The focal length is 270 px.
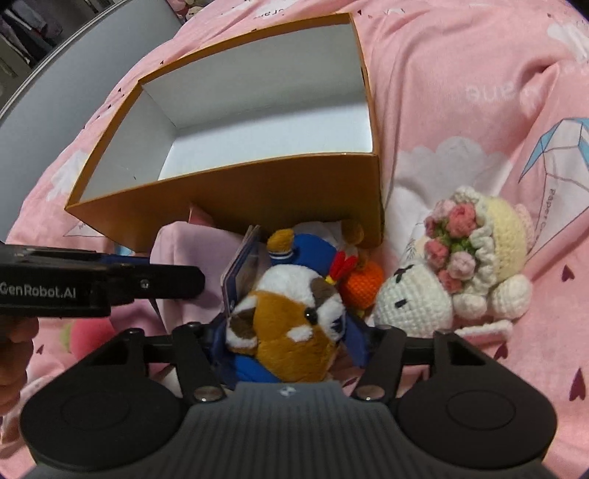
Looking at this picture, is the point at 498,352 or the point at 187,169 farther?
the point at 187,169

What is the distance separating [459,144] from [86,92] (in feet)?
5.69

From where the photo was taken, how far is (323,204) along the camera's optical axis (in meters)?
0.17

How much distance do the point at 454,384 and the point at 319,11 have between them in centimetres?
59.5

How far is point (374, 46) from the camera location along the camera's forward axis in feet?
0.92

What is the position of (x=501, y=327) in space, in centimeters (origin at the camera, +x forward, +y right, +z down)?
(11.1, 11.3, 4.3)

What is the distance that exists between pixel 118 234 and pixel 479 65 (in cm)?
40.0

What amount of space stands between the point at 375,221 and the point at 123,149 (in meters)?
0.30

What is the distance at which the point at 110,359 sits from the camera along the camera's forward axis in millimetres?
68

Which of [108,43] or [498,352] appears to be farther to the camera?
[108,43]

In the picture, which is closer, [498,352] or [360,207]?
[498,352]

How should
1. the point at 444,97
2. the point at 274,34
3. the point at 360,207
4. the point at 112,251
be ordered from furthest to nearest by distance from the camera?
the point at 112,251
the point at 274,34
the point at 444,97
the point at 360,207

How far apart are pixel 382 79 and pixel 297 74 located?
10.0cm

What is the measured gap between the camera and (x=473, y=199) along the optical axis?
12.2cm

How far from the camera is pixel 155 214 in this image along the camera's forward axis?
20.3 centimetres

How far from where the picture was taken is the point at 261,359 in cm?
10.7

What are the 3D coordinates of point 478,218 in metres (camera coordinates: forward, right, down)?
(0.116, 0.096, -0.015)

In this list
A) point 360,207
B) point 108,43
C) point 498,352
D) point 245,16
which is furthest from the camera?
point 108,43

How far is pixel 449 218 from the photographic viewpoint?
12.9cm

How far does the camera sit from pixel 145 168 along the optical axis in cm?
32.3

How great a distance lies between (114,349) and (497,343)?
177mm

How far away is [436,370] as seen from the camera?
6.1 centimetres

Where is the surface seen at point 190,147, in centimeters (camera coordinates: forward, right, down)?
(35.2, -14.0, -14.0)
